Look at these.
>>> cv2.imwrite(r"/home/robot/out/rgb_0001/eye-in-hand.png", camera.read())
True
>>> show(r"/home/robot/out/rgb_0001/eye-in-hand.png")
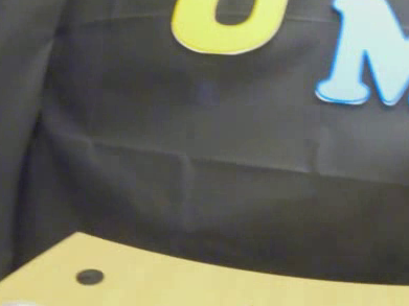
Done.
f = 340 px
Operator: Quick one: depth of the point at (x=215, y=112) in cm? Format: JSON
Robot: {"result_cm": 94.5}
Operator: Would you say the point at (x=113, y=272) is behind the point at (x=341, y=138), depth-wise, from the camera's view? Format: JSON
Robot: {"result": false}
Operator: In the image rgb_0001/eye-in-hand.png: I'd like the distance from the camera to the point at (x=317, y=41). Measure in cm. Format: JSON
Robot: {"result_cm": 83.8}
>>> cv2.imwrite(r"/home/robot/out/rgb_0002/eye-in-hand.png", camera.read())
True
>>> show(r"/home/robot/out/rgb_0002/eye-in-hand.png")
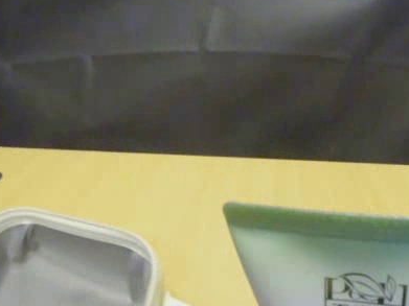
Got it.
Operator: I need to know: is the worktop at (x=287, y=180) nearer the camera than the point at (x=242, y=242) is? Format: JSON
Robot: {"result": false}
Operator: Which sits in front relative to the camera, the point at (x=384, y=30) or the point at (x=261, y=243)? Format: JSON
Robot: {"result": "point at (x=261, y=243)"}
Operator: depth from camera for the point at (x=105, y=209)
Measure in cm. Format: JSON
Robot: {"result_cm": 56.5}
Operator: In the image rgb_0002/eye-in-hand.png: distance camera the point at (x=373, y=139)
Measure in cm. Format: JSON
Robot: {"result_cm": 83.9}
